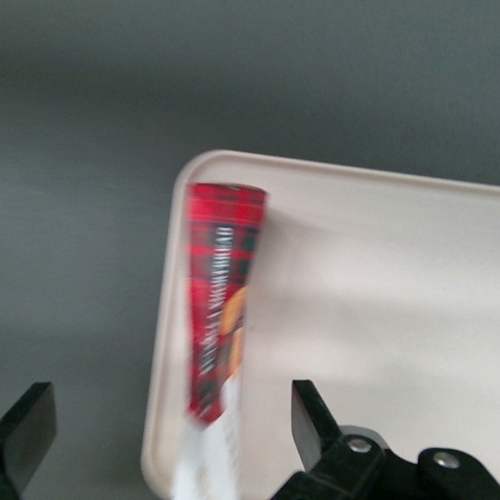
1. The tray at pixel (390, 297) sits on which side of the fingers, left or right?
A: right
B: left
A: right
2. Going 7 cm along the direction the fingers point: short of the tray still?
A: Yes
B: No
A: Yes
